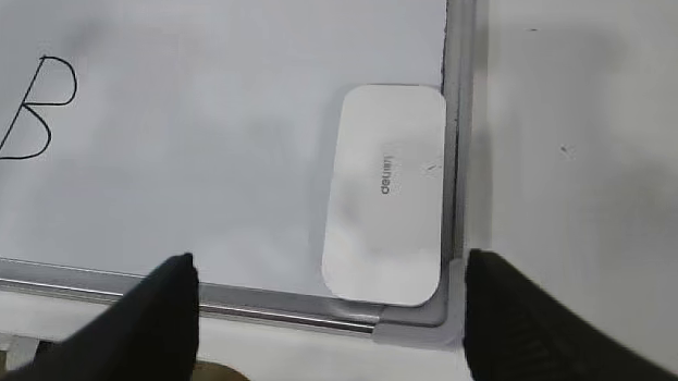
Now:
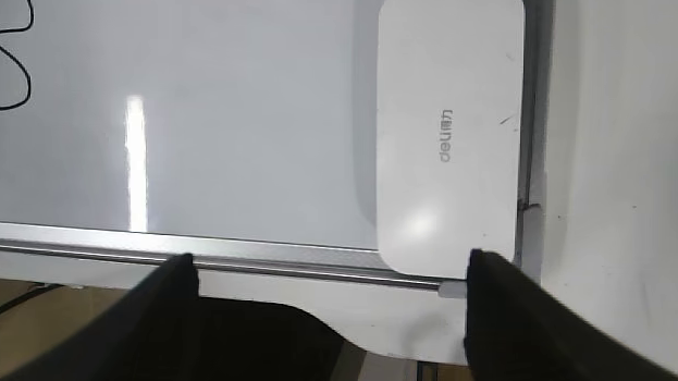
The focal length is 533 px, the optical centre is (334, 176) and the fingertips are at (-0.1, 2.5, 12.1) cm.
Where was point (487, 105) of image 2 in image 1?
[417, 156]
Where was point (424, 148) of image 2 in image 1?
[369, 183]
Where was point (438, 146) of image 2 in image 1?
[380, 181]
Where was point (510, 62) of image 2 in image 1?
[435, 131]
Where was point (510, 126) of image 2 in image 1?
[436, 173]
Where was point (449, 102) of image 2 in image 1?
[390, 149]
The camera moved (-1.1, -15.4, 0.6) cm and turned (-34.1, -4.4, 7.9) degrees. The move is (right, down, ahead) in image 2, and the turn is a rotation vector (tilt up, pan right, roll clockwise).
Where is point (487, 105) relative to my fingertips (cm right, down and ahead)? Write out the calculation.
Match in image 1: (417, 156)
Lens distortion: small
Corrected for the turn = (417, 156) rotated by (34.1, 4.4, -7.9) degrees = (456, -237)
Shift in y = -237 - 105 = -342 px
Pixels from centre = -237 - 176 = -413 px
Depth = (focal length * move down - pixels from centre * move ahead) / shift = (533 * (-15.4) - (-413) * 0.6) / (-342) = (-8208.2 - (-247.8)) / (-342) = -7960.4 / (-342) = 23.3 cm
Right of the camera = (x - centre x) * depth / focal length = (487 - 334) * 23.3 / 533 = 6.7 cm
Down from the camera = (y - centre y) * depth / focal length = (105 - 176) * 23.3 / 533 = -3.1 cm
Offset = (right, down, depth) - fingertips = (6.7, -3.1, 23.3) - (-0.1, 2.5, 12.1) = (6.8, -5.6, 11.2) cm
If I closed now, would that point be between the fingertips? no
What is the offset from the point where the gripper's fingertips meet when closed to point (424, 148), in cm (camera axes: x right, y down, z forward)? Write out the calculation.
Match in image 1: (369, 183)
Lens distortion: small
Corrected for the turn = (369, 183) rotated by (34.1, 4.4, -7.9) degrees = (398, -185)
Shift in y = -185 - 148 = -333 px
Pixels from centre = -185 - 176 = -361 px
Depth = (focal length * move down - pixels from centre * move ahead) / shift = (533 * (-15.4) - (-361) * 0.6) / (-333) = (-8208.2 - (-216.6)) / (-333) = -7991.6 / (-333) = 24.0 cm
Right of the camera = (x - centre x) * depth / focal length = (424 - 334) * 24.0 / 533 = 4.1 cm
Down from the camera = (y - centre y) * depth / focal length = (148 - 176) * 24.0 / 533 = -1.3 cm
Offset = (right, down, depth) - fingertips = (4.1, -1.3, 24.0) - (-0.1, 2.5, 12.1) = (4.2, -3.8, 11.9) cm
If I closed now, would that point be between the fingertips? no
